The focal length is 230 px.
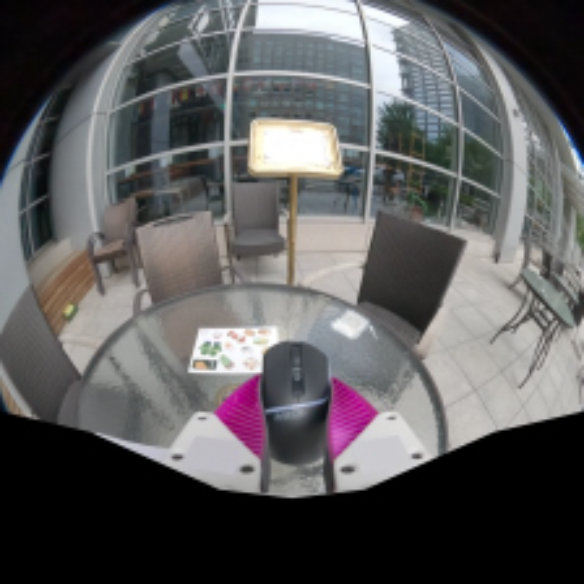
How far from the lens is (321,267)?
102.59 inches

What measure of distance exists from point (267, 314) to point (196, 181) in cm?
282.2

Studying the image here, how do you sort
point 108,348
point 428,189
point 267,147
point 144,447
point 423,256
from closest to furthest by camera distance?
point 144,447 → point 108,348 → point 267,147 → point 423,256 → point 428,189

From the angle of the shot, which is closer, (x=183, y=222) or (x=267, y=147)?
(x=267, y=147)

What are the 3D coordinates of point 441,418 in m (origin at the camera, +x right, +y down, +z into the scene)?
(0.323, 0.275, 0.351)

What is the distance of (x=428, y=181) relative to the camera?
2.787 m

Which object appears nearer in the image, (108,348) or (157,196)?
(108,348)

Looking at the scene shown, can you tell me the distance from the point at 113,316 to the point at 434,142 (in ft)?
15.361

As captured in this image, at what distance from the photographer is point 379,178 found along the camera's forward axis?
2707mm

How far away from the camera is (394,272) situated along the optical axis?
1127 millimetres

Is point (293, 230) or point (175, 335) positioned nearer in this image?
point (175, 335)

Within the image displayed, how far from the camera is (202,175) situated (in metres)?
2.521

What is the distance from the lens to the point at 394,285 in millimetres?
1137

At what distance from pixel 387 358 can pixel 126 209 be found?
299.2 centimetres

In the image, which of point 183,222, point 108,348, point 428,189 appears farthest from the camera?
point 428,189

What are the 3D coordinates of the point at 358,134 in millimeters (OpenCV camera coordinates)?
(833, -1982, 2283)

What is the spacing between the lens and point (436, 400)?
395 mm

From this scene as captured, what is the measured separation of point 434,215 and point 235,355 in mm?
3876

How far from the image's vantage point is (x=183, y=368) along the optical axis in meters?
0.476

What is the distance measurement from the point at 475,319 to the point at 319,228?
2191 mm

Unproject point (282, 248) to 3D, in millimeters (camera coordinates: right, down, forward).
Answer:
(-90, -396, 2115)

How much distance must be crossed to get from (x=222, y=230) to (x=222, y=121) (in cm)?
145.2

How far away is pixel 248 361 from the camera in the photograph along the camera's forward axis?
0.511 meters
